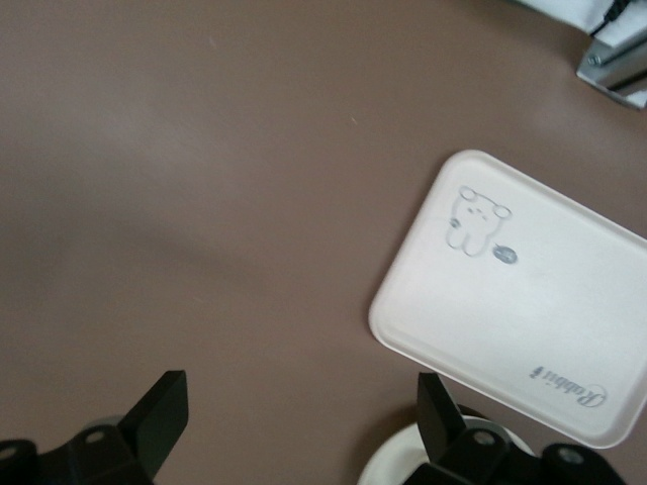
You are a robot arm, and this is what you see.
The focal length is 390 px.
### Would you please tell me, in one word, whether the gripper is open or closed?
Open

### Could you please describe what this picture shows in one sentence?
A white rectangular object with rounded corners and a small cartoon animal drawing lies on a brown surface, with a round white object partly hidden below it, black gripper fingers at the bottom edge and a metal piece in the top right corner.

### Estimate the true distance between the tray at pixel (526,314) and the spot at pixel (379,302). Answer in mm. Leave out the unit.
156

